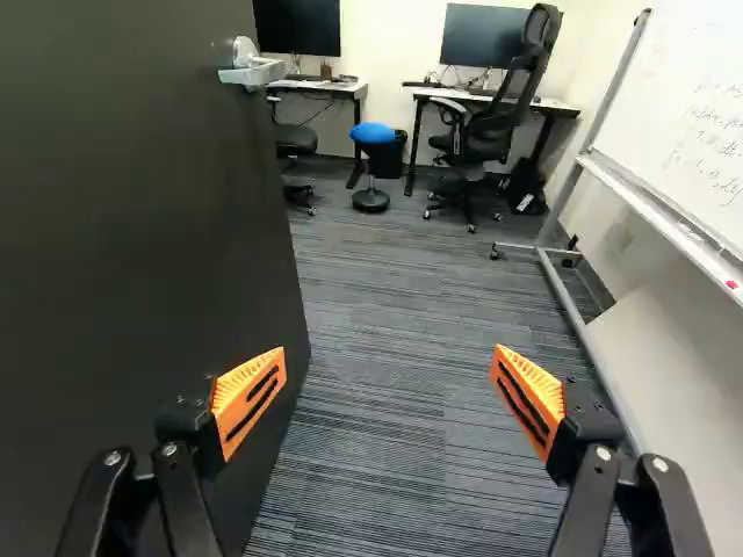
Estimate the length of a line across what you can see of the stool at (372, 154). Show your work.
True size ≈ 61.4 cm
Edge pixels: (372, 122), (372, 211)
Apparent size = 211 - 122 = 89 px
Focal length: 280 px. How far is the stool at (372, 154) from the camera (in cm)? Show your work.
Distance from the camera = focal length × true size / apparent size = 280 × 61.4 / 89 = 193.2 cm
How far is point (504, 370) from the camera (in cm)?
16.5
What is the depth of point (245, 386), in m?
0.141
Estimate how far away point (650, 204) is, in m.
0.944
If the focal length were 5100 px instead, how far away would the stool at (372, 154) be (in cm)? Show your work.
Distance from the camera = focal length × true size / apparent size = 5100 × 61.4 / 89 = 3518.4 cm
